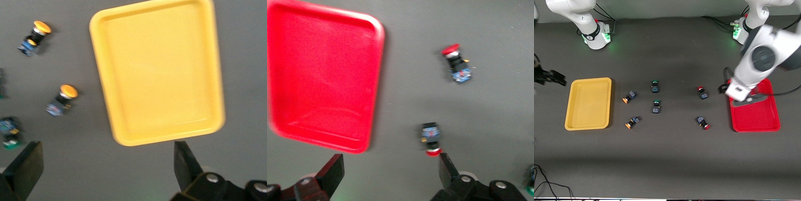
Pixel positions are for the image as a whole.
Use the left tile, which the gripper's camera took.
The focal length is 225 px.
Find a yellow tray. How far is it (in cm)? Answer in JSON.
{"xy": [163, 69], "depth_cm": 54.0}
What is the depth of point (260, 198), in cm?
8.9
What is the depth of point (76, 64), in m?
0.548
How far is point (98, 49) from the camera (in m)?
0.507
